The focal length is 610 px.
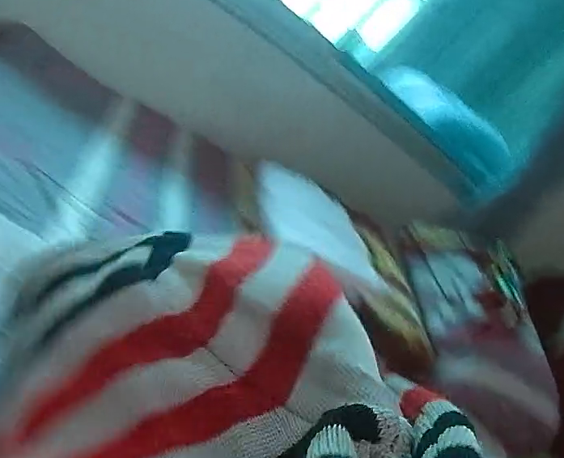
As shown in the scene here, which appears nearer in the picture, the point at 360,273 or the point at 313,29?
the point at 360,273

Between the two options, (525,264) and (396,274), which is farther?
(525,264)

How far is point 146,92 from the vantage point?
1772 mm

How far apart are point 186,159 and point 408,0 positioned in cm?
89.2

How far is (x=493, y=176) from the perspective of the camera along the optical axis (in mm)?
2148

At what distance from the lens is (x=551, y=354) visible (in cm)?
191.7

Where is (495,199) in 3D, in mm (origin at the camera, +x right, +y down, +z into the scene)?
(752, -122, 2066)

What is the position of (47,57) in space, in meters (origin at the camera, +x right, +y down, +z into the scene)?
(-0.647, -0.492, 1.532)

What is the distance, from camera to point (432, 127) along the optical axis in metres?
2.119

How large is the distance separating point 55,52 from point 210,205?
2.223 ft

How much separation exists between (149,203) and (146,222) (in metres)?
0.095

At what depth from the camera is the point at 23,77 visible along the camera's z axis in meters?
1.308

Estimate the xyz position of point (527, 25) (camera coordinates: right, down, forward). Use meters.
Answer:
(0.833, -0.765, 1.957)

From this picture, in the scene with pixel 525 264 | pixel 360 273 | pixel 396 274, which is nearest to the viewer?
pixel 360 273

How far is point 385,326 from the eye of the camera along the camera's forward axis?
4.488ft

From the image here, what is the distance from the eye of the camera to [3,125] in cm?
106.6

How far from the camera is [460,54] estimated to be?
1.967 meters

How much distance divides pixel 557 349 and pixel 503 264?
1.270 ft

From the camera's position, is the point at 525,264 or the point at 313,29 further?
the point at 525,264

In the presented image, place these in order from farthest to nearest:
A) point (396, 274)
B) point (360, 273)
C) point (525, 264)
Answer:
1. point (525, 264)
2. point (396, 274)
3. point (360, 273)

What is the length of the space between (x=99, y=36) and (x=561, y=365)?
1.816 metres

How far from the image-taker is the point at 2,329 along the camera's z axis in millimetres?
304

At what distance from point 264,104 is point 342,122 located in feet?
0.867
